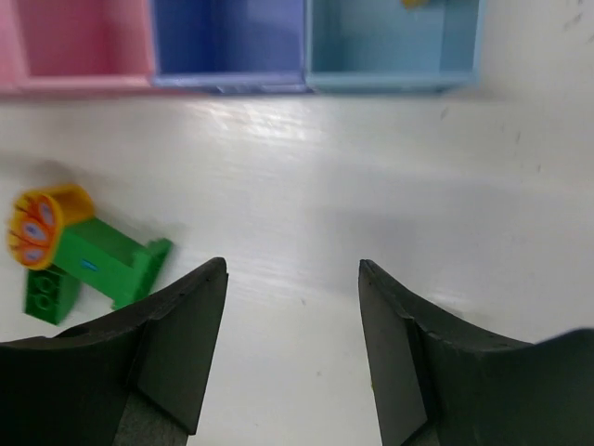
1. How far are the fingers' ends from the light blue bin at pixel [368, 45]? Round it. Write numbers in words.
Fifteen centimetres.
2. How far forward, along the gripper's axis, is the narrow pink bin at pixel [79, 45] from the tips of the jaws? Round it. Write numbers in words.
Fourteen centimetres.
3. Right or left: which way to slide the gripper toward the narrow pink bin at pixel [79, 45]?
Left.
